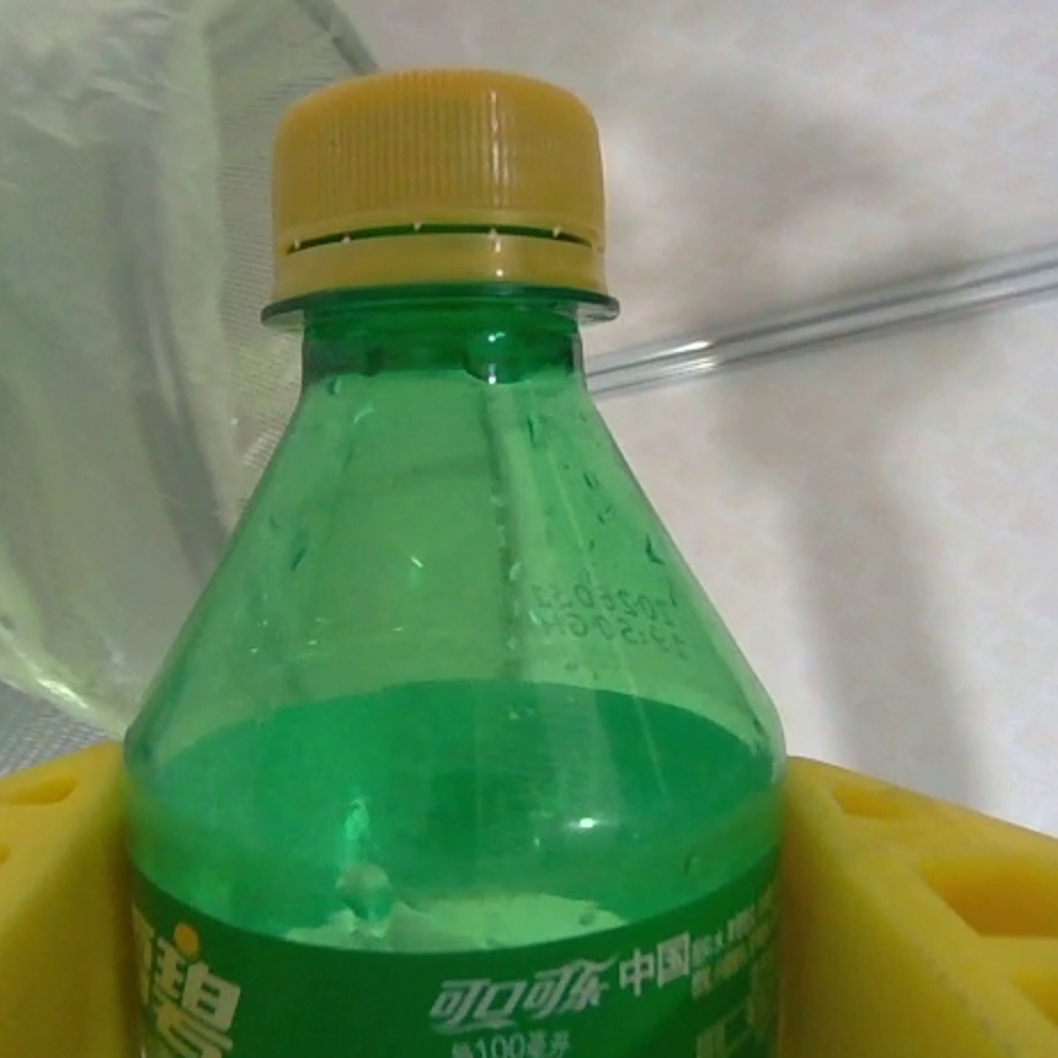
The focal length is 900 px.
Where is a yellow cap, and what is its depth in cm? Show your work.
Pixel: (433, 172)
Endpoints: (275, 187), (601, 180)
Size in pixels = √((601 − 275)² + (187 − 180)²) = 326 px
Physical size ≈ 2.8 cm
Distance from the camera = focal length × physical size ÷ size in pixels = 900 × 2.8 ÷ 326 = 7.7 cm
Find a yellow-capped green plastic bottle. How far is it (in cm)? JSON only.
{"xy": [458, 759], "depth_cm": 6.3}
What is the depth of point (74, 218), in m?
0.153
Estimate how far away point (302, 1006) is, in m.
0.061
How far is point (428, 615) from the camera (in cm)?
6.6
